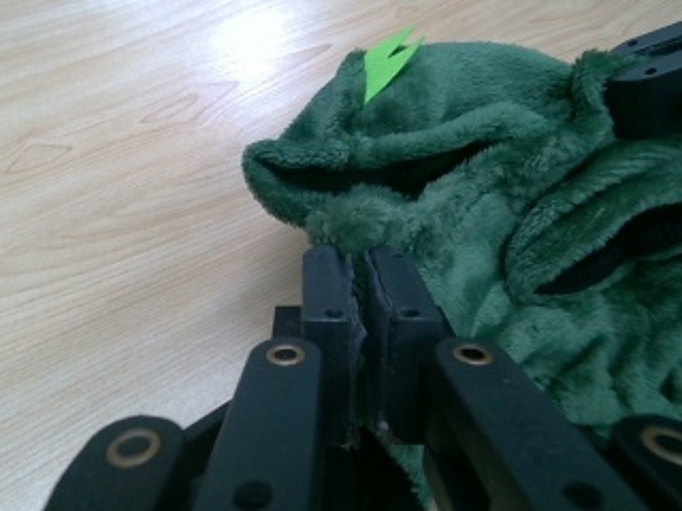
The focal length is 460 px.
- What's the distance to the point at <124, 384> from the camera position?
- It's 6.6 inches away.
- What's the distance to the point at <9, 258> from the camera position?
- It's 7.3 inches away.
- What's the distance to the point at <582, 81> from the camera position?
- It's 5.8 inches away.
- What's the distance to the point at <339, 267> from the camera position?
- It's 3.8 inches away.
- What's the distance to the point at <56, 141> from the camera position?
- It's 8.8 inches away.
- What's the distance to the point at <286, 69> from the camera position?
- It's 11.0 inches away.
